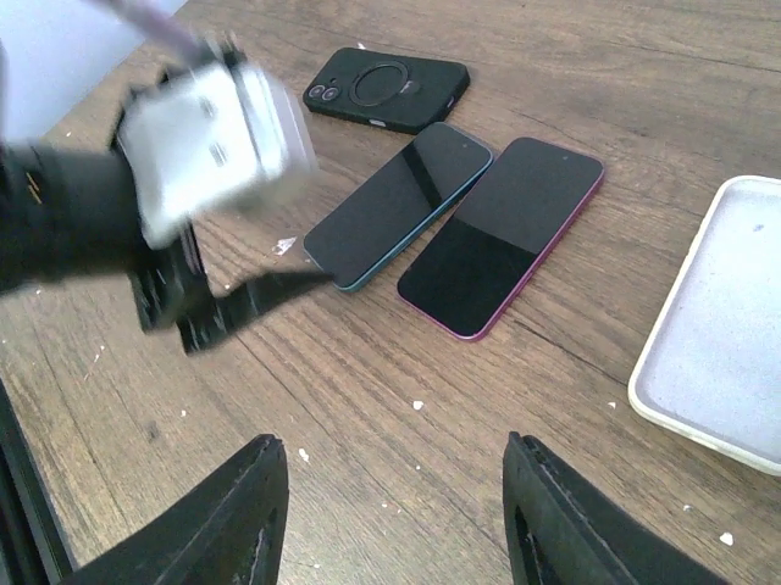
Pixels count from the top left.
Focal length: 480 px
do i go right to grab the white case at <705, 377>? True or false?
True.
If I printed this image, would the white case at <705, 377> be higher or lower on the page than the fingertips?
Higher.
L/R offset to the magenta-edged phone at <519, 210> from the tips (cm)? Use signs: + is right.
+8.0
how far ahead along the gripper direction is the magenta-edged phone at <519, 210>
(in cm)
23.2
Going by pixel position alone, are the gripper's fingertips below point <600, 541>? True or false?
False.
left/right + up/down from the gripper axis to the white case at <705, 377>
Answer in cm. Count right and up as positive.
(+15.3, -6.5)
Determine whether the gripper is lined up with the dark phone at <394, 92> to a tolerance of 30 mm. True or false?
False.
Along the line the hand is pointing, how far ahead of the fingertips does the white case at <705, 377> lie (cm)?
12.3
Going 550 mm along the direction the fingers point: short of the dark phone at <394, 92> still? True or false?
False.
